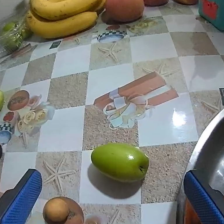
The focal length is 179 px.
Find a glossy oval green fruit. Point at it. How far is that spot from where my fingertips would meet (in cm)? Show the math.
Where the fingertips would meet: at (112, 170), depth ≈ 12.9 cm
Glossy oval green fruit: at (120, 161), depth ≈ 15.7 cm
Forward = object depth - fingertip depth = 15.7 - 12.9 = 2.8 cm
Right of the fingertips ≈ 0.7 cm
Down from the fingertips ≈ 0.0 cm
Distance = √(forward² + right² + down²) = √(2.8² + 0.7² + 0.0²) = 2.9 cm
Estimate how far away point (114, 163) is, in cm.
15.9
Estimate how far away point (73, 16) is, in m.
0.30
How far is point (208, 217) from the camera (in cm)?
7.2
